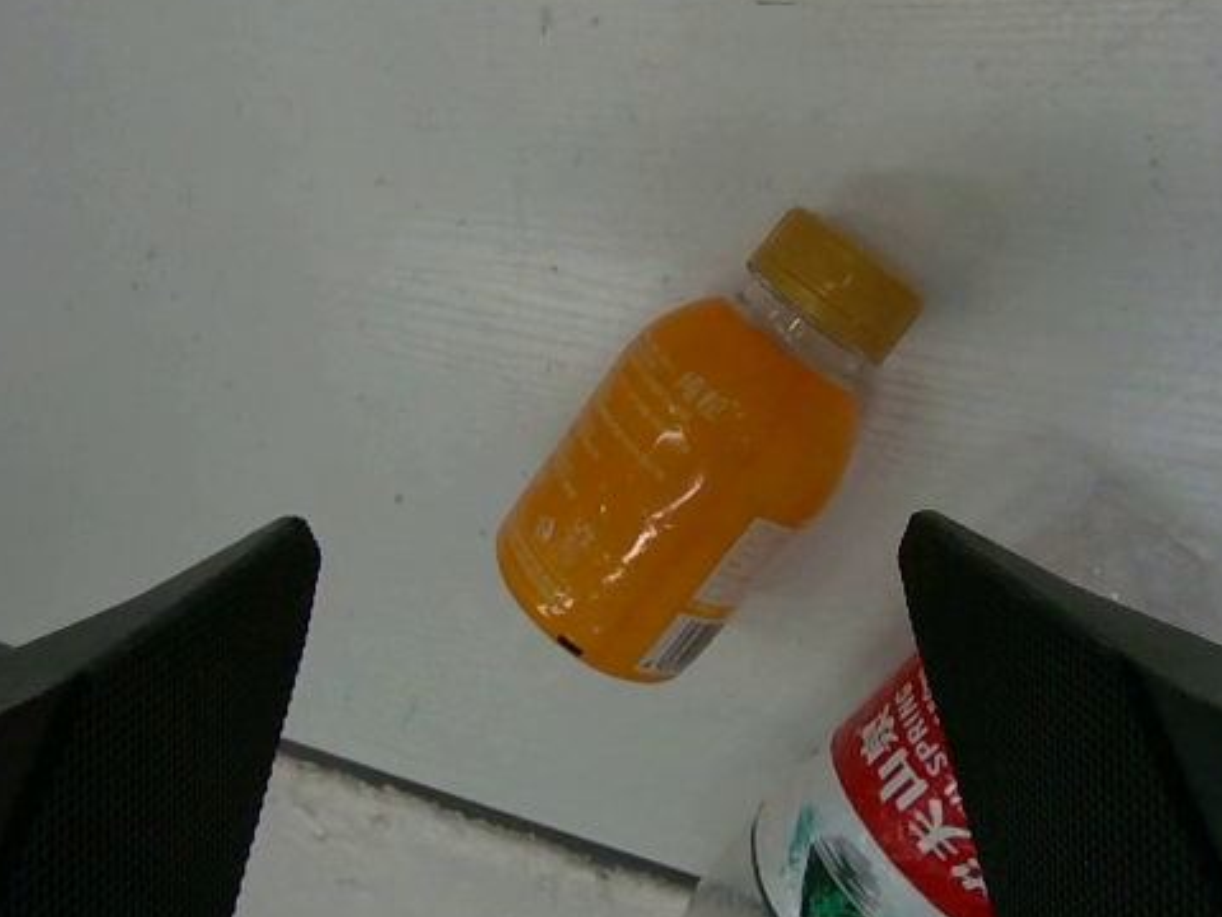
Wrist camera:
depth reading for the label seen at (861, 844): 23.8 cm
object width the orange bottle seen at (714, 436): 5.9 cm
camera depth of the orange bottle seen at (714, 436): 22.5 cm
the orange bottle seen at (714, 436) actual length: 11.5 cm
